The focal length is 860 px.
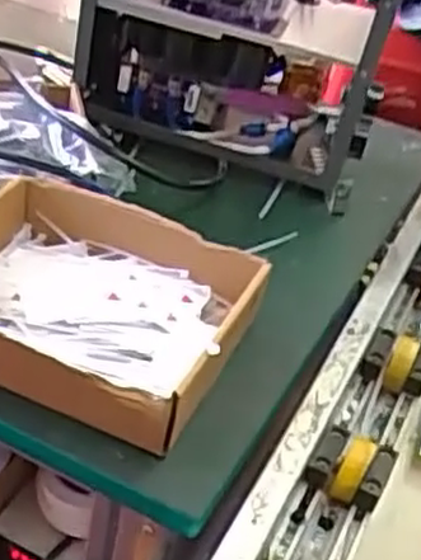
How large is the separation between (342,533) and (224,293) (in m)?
0.203

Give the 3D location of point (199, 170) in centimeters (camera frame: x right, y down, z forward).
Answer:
(-1.3, -10.6, 87.9)

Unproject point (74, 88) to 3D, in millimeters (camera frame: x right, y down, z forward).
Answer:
(-136, -187, 871)

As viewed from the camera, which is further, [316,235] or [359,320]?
[316,235]

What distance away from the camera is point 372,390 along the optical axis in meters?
0.735

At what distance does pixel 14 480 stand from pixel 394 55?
68.59 inches

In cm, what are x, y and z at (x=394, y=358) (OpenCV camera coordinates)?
(15.3, 6.8, 74.5)

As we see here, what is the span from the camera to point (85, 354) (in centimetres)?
60.3

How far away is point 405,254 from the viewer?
82.5 centimetres

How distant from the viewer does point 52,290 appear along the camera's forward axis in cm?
64.3

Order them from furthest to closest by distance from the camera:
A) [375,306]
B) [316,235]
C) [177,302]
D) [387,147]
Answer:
1. [387,147]
2. [316,235]
3. [375,306]
4. [177,302]

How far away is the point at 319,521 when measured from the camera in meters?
0.612

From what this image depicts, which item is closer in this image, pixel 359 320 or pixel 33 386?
pixel 33 386

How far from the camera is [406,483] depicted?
0.684 metres

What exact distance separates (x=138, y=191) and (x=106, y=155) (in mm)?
52

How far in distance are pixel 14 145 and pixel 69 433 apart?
294mm

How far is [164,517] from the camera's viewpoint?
521 millimetres

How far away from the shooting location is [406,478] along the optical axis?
2.263ft

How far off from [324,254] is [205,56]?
0.218 m

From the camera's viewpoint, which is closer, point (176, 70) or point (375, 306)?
point (375, 306)

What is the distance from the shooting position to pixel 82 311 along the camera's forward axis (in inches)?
24.85

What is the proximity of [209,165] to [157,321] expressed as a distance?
0.923 feet

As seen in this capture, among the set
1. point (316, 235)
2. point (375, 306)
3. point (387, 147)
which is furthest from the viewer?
point (387, 147)
